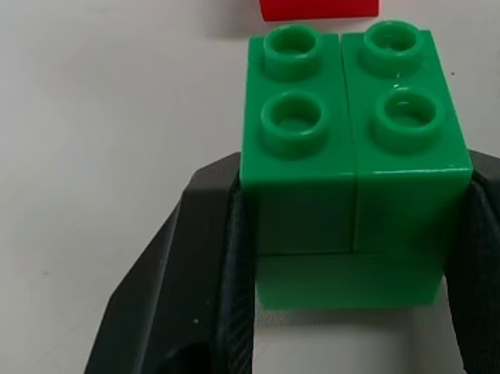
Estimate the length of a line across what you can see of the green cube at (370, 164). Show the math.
Real span ≈ 3.1 cm
Endpoints: (241, 170), (470, 161)
Span in pixels = √((470 - 241)² + (170 - 161)²) = 229 px
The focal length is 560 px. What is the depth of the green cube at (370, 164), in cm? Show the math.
Depth = focal length × real span / span in pixels = 560 × 3.1 / 229 = 7.6 cm
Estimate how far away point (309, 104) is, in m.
0.081
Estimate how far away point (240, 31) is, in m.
0.139
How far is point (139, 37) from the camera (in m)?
0.140
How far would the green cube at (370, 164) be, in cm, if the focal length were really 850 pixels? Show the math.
Depth = focal length × real span / span in pixels = 850 × 3.1 / 229 = 11.5 cm
